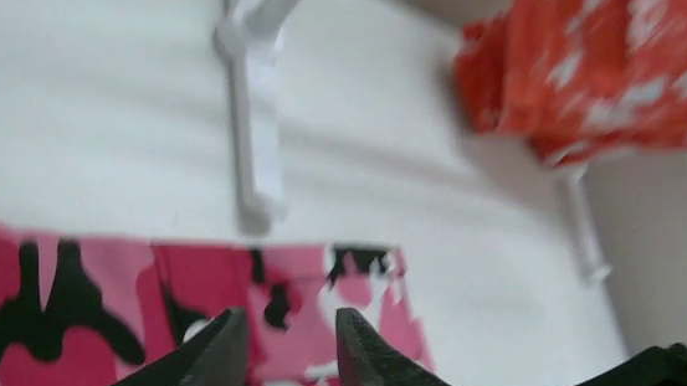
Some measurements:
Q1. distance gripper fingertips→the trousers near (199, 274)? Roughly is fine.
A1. approx. 7 in

